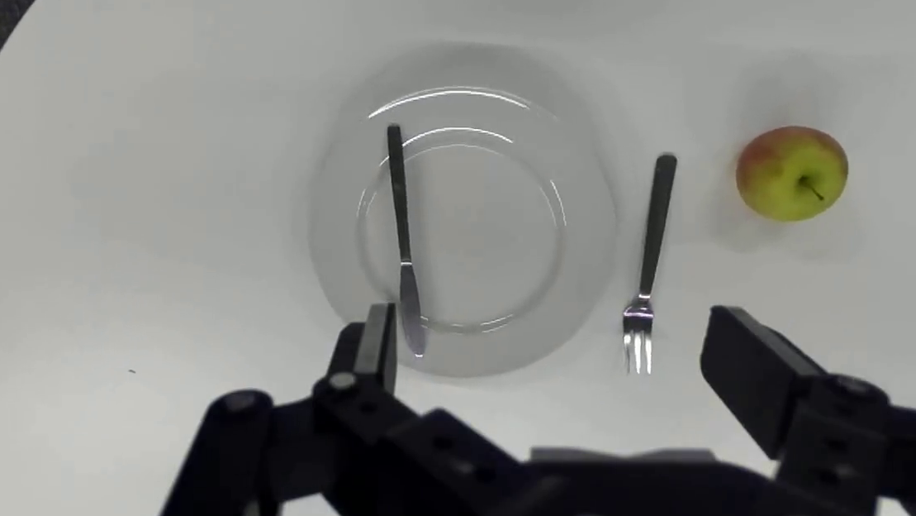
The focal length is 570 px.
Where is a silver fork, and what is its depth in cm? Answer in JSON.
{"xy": [637, 318], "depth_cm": 49.3}
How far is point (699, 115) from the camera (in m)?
0.436
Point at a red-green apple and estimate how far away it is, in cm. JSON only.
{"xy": [791, 175], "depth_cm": 38.3}
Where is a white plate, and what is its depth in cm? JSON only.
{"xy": [512, 212], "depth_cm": 46.9}
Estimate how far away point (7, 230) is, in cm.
53.8
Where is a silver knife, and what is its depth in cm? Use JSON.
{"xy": [409, 287], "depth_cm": 48.4}
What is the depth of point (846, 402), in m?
0.107
